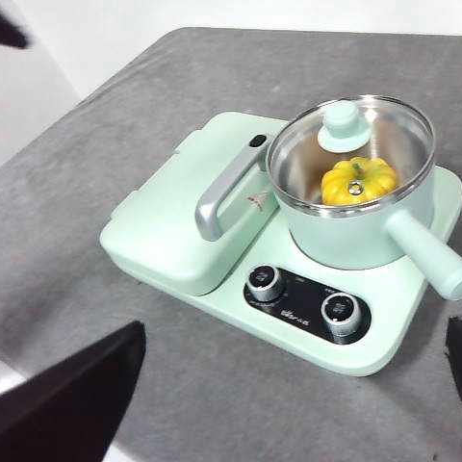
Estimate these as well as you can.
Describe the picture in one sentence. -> A mint green cooking appliance with two knobs sits on a grey surface, with a closed lidded section on the left and a glass-lidded pot holding a small yellow pumpkin on the right.
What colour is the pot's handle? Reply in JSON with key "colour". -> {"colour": "light mint green"}
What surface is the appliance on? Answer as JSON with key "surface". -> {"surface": "grey tabletop"}
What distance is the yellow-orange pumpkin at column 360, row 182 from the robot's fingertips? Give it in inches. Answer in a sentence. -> It's 10.1 in.
